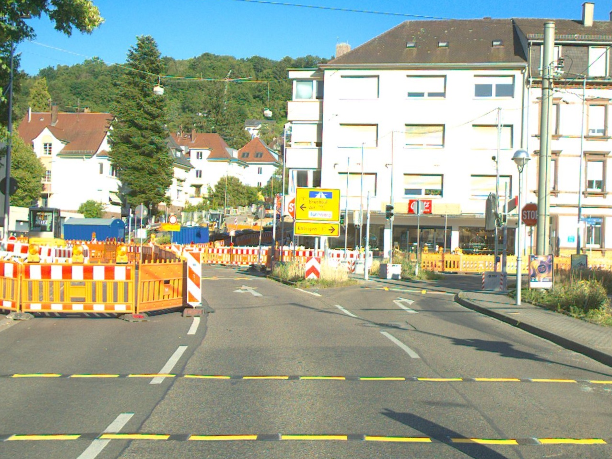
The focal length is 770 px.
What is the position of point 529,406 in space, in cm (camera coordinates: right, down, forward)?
(216, 163, 738)

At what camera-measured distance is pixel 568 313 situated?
16672mm

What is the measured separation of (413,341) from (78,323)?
632 cm

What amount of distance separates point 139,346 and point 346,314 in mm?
6257

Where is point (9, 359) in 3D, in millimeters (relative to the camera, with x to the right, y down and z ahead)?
(-3850, 1619, 10255)

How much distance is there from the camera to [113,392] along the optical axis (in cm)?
792

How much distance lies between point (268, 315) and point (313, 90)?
118 feet

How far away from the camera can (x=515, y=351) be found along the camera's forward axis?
11.2 metres

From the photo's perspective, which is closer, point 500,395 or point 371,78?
point 500,395

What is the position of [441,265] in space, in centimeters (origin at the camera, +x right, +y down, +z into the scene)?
(743, 188, 4203)

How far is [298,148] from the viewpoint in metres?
51.0

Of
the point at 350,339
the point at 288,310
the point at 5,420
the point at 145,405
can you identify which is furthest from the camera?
the point at 288,310

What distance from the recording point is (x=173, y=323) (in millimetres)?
14508

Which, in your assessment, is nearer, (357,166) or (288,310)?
(288,310)

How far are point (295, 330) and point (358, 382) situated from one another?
16.4 ft

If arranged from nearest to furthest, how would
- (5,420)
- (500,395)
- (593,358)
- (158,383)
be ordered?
1. (5,420)
2. (500,395)
3. (158,383)
4. (593,358)

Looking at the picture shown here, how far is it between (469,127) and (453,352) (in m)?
38.6

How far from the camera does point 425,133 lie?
48.8m

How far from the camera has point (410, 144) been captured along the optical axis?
49.0 m

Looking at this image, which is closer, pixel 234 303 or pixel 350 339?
pixel 350 339

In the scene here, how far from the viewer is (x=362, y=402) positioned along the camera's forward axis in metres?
7.53

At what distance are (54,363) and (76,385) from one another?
161 centimetres

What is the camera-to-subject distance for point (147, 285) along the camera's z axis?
50.7ft
